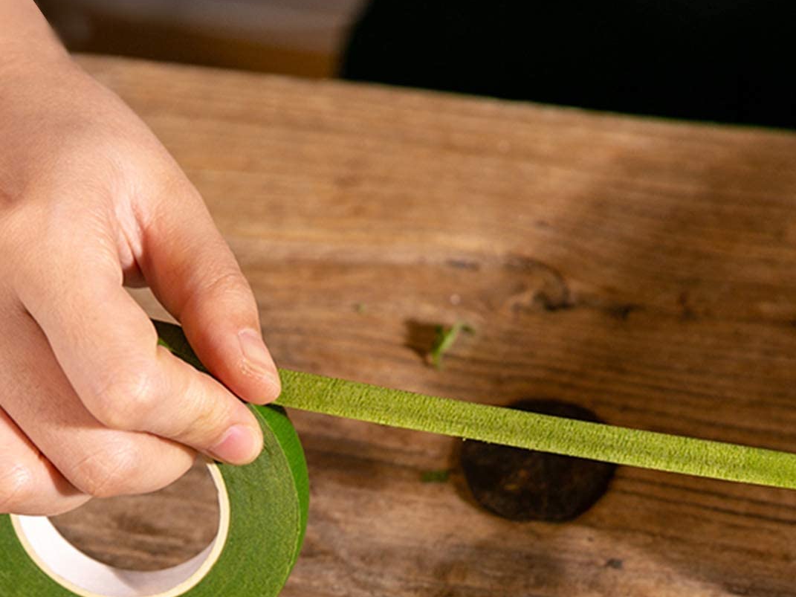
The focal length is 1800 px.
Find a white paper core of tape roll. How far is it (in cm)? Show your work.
Pixel: (111, 576)
Endpoints: (36, 563), (218, 556)
Span in the image = sqrt((218 - 36)^2 + (563 - 556)^2) = 182 px
True span ≈ 5.7 cm
Distance from the camera = focal length * true span / span in the image = 1800 * 5.7 / 182 = 56.4 cm
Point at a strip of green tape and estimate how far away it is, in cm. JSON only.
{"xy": [619, 442], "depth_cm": 52.2}
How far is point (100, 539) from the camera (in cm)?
59.6
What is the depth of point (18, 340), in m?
0.524
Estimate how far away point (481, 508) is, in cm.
60.6
